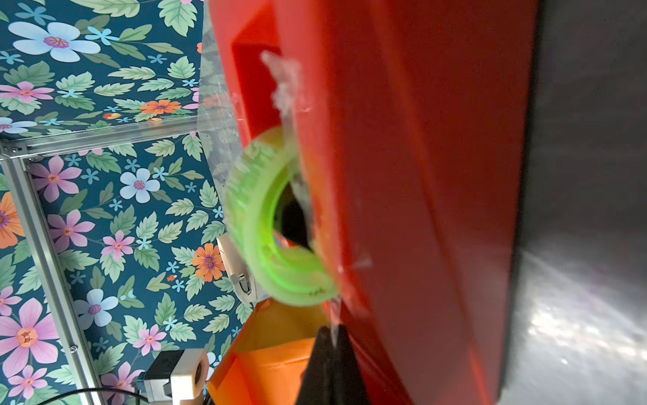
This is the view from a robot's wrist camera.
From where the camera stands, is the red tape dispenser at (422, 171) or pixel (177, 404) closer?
red tape dispenser at (422, 171)

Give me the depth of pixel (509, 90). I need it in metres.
0.064

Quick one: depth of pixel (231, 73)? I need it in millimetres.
72

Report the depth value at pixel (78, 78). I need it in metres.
0.444

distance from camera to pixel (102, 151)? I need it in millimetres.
680

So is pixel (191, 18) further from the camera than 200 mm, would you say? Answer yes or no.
yes

